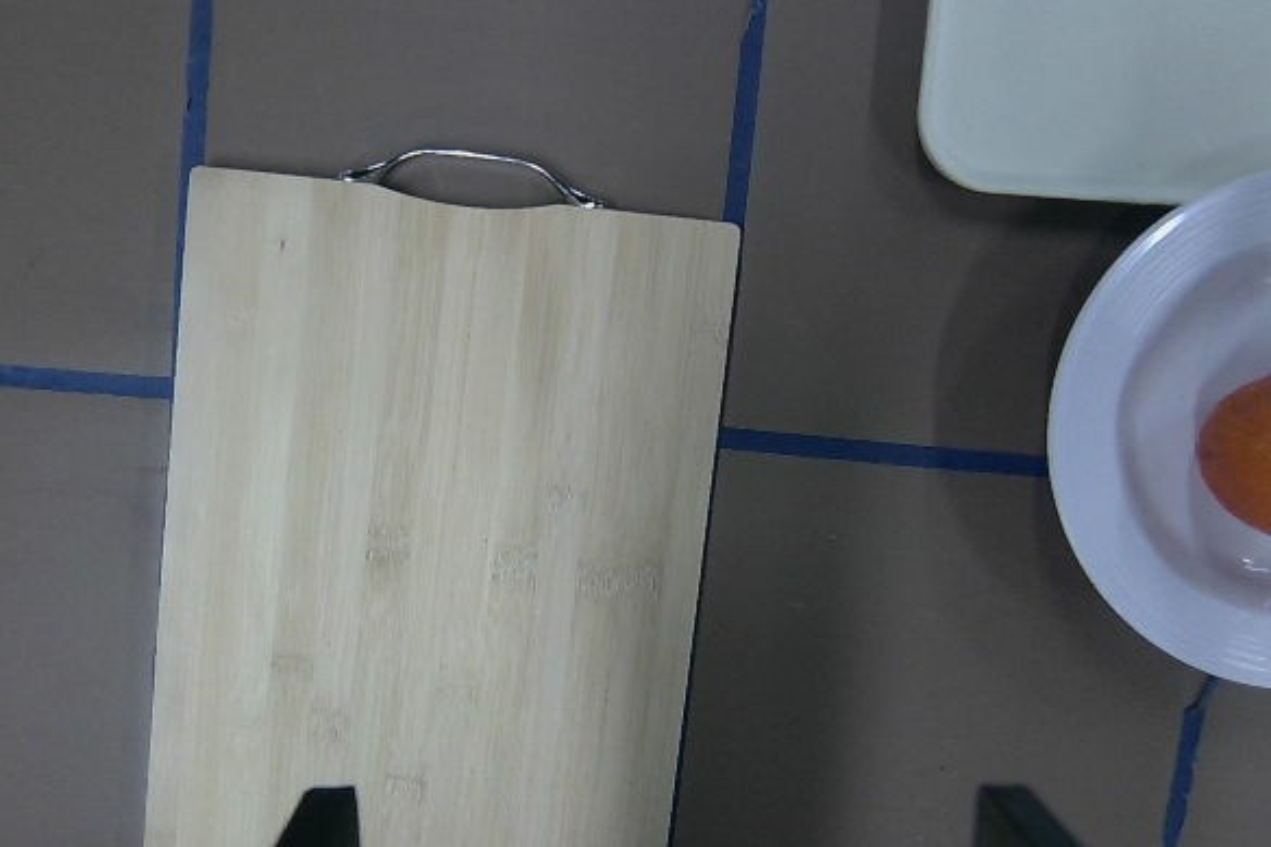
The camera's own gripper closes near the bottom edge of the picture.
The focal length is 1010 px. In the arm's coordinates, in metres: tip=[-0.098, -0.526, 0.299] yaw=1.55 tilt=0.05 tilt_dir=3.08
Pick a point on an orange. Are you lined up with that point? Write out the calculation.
Orange: at (1235, 436)
Going straight down, the gripper lands at: (612, 539)
Gap right in the picture ≈ 0.270 m
Gap up in the picture ≈ 0.043 m
Picture right, in the arm's axes = (cos(yaw), sin(yaw)) = (cos(1.55), sin(1.55)) = (0.021, 1.000)
Picture up, in the arm's axes = (-sin(yaw), cos(yaw)) = (-1.000, 0.021)
Move = gap right · picture right + gap up · picture up = 0.270 · (0.021, 1.000) + 0.043 · (-1.000, 0.021) = (-0.037, 0.271) m
Target = tip + move = (-0.098, -0.526) + (-0.037, 0.271) = (-0.135, -0.255) m
Distance to move = √((-0.037)² + 0.271²) = 0.274 m
Lined up (within 0.02 m)? 0.274 ≥ 0.02, so no
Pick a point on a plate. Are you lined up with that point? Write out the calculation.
Plate: at (1171, 332)
Going straight down, the gripper lands at: (612, 539)
Gap right in the picture ≈ 0.237 m
Gap up in the picture ≈ 0.087 m
Picture right, in the arm's axes = (cos(yaw), sin(yaw)) = (cos(1.55), sin(1.55)) = (0.021, 1.000)
Picture up, in the arm's axes = (-sin(yaw), cos(yaw)) = (-1.000, 0.021)
Move = gap right · picture right + gap up · picture up = 0.237 · (0.021, 1.000) + 0.087 · (-1.000, 0.021) = (-0.082, 0.239) m
Target = tip + move = (-0.098, -0.526) + (-0.082, 0.239) = (-0.180, -0.287) m
Distance to move = √((-0.082)² + 0.239²) = 0.253 m
Lined up (within 0.02 m)? 0.253 ≥ 0.02, so no
